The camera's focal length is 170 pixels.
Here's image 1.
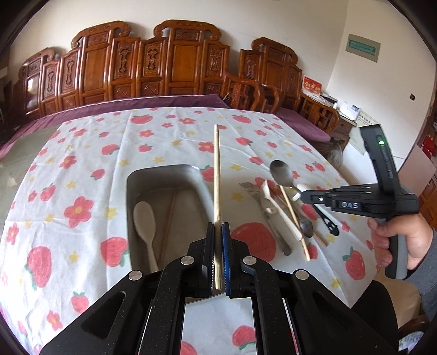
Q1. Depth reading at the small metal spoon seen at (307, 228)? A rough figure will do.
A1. Approximately 28 centimetres

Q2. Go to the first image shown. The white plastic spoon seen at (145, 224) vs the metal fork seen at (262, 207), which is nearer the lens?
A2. The white plastic spoon

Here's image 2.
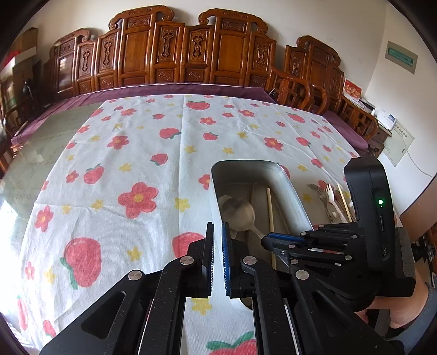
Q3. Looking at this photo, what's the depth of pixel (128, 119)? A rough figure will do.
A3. Approximately 41 centimetres

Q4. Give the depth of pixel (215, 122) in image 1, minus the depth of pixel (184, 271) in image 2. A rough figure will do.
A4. 49 centimetres

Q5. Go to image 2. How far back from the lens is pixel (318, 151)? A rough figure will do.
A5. Approximately 44 centimetres

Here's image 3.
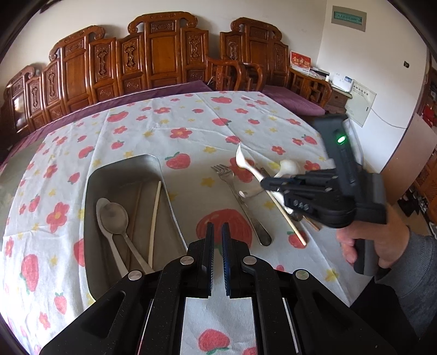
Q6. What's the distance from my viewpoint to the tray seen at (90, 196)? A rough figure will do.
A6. Approximately 20 centimetres

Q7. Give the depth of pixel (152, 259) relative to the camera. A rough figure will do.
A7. Approximately 19 centimetres

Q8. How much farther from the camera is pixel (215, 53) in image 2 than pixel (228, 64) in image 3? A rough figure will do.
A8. 17 centimetres

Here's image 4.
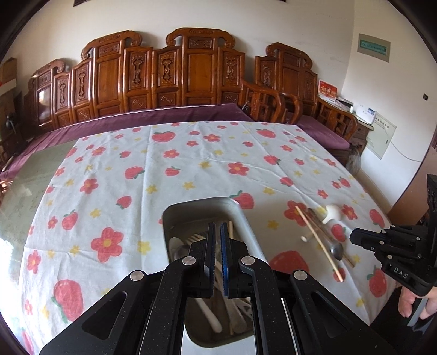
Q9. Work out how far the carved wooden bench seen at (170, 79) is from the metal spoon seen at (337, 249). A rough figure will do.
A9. Approximately 131 centimetres

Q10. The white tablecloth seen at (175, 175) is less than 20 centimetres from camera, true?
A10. No

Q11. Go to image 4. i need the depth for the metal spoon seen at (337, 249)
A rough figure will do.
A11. Approximately 25 centimetres

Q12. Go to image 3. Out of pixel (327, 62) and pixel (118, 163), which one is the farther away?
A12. Pixel (327, 62)

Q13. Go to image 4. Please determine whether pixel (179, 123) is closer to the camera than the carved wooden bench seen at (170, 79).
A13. Yes

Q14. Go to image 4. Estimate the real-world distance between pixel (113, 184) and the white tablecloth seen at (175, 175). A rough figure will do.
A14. Approximately 15 centimetres

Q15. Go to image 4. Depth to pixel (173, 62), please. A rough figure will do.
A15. Approximately 94 centimetres

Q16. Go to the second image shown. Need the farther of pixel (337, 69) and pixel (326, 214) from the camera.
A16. Pixel (337, 69)

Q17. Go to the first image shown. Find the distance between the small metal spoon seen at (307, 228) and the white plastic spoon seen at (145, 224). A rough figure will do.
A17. Approximately 29 centimetres

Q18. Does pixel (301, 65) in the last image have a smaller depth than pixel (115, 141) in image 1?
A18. No

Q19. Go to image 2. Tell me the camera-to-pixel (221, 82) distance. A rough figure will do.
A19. Approximately 108 centimetres

